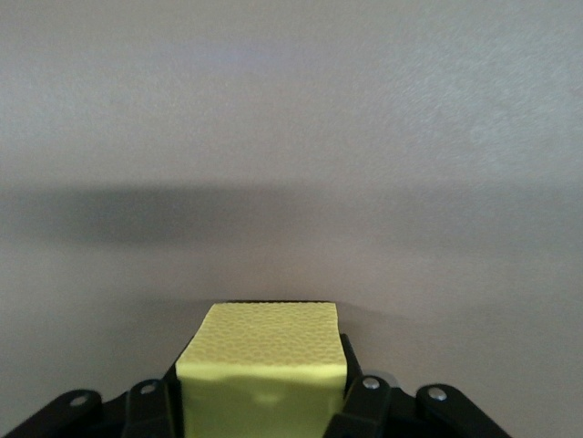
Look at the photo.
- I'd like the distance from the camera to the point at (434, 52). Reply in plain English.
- From the viewpoint of this photo, the point at (434, 52) is 151 millimetres away.
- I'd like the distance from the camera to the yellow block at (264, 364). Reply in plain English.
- From the viewpoint of this photo, the yellow block at (264, 364) is 113 millimetres away.
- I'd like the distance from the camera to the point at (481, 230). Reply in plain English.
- From the viewpoint of this photo, the point at (481, 230) is 163 millimetres away.
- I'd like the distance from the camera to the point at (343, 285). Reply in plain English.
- From the viewpoint of this photo, the point at (343, 285) is 174 millimetres away.
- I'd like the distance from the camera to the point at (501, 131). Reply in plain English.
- From the viewpoint of this photo, the point at (501, 131) is 154 millimetres away.
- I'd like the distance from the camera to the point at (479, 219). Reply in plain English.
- From the viewpoint of this photo, the point at (479, 219) is 162 millimetres away.
